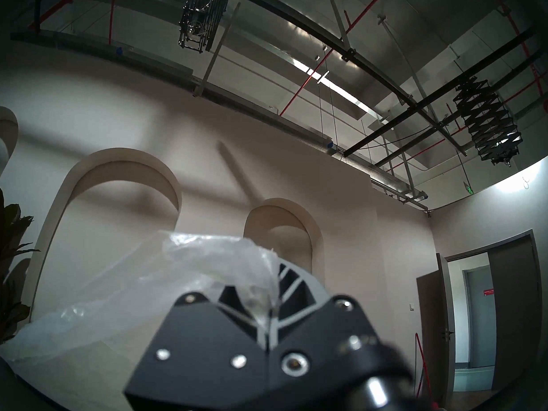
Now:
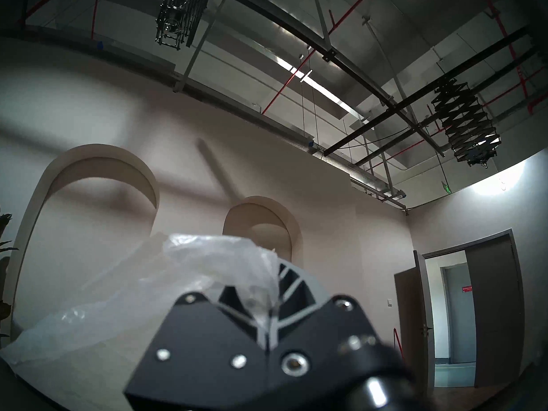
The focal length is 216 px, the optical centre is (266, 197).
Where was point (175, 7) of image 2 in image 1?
[197, 10]
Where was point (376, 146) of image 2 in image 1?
[396, 147]
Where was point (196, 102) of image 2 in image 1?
[215, 106]
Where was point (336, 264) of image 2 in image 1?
[358, 267]
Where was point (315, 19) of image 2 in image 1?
[331, 20]
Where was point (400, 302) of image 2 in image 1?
[423, 306]
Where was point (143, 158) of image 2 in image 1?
[165, 162]
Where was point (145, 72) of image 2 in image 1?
[165, 77]
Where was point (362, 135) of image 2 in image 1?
[382, 136]
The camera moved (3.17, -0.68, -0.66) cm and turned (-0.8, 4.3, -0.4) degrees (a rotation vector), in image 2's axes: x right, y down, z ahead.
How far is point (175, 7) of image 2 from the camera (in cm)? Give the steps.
In image 1: (197, 10)
Lens distortion: too large to triangulate
Depth by eye ~ 63.4 cm
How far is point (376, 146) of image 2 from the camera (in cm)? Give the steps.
In image 1: (396, 147)
Lens distortion: too large to triangulate
Depth by eye ~ 472.5 cm
